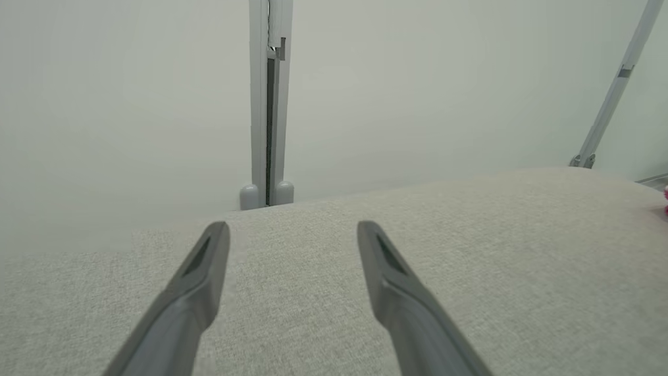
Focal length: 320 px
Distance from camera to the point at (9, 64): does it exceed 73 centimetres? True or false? False.
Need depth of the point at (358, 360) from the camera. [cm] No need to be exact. 17
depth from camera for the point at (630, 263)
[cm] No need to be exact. 29
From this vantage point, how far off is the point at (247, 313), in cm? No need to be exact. 19
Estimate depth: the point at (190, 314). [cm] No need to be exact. 7
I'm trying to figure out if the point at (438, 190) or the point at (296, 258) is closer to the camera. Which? point at (296, 258)
